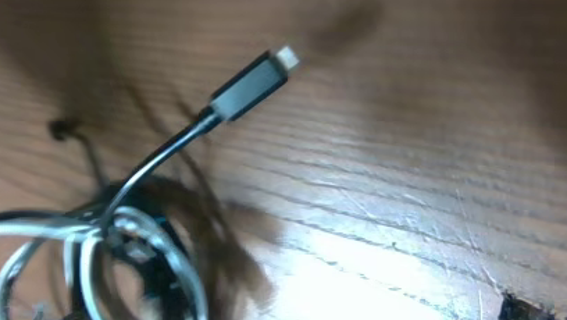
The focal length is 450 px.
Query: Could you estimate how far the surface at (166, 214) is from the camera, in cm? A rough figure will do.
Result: 20
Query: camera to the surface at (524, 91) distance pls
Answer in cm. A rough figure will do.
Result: 14
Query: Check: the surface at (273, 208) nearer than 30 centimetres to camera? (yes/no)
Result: yes
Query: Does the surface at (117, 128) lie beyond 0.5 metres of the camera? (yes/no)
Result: no
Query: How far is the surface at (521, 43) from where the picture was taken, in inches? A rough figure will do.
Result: 5
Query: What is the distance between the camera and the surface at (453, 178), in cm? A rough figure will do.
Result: 15
